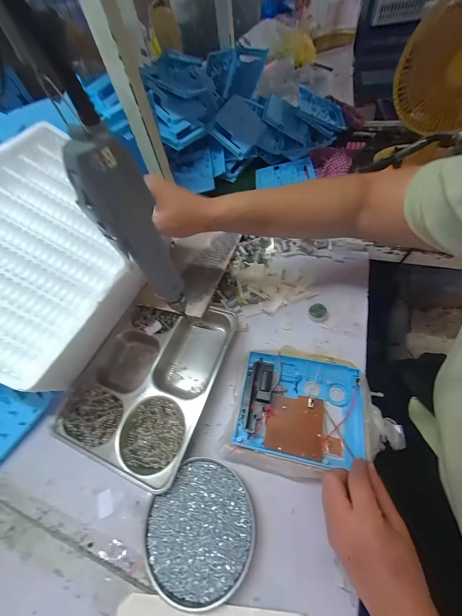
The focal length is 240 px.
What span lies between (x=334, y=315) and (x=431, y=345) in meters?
0.742

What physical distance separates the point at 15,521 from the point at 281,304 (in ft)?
1.713

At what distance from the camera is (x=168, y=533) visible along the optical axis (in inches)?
11.61

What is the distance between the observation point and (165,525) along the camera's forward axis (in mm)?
299

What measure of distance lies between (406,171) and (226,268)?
324 millimetres

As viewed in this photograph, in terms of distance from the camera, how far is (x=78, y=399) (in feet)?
1.227

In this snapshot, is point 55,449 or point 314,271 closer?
point 55,449

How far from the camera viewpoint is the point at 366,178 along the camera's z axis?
0.307 m

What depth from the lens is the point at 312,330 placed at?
0.435 metres

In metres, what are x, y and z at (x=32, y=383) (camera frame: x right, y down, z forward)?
(-0.224, 0.085, 0.268)

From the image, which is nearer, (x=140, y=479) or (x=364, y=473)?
(x=364, y=473)

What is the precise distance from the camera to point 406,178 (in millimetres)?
302

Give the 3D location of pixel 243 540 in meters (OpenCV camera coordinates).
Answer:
(0.015, 0.278, 0.285)

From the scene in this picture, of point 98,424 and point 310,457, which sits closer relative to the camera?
point 310,457

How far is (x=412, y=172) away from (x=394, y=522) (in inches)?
15.47

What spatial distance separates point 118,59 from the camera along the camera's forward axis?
0.374 meters

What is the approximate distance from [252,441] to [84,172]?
33.4cm

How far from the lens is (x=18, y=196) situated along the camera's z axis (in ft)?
1.135

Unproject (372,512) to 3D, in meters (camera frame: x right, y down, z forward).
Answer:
(0.139, 0.201, 0.234)

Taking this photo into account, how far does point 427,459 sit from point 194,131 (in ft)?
2.755

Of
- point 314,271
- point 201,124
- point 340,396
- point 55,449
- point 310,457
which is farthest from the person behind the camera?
point 201,124

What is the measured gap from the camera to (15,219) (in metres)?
0.339

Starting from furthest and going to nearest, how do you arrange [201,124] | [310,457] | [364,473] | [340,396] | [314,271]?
1. [201,124]
2. [314,271]
3. [340,396]
4. [310,457]
5. [364,473]
